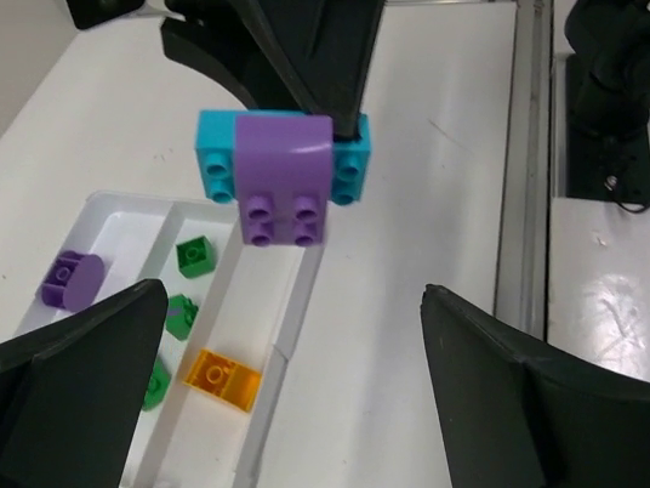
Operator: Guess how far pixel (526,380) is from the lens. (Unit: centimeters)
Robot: roughly 8.1 cm
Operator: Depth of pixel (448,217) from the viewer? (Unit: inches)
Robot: roughly 18.4 in
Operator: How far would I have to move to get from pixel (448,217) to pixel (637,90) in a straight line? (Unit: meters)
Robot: roughly 0.183 m
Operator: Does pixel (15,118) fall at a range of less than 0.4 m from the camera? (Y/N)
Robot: N
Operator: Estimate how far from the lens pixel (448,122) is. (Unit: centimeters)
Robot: roughly 53.1 cm
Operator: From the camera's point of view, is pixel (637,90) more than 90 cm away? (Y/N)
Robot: N
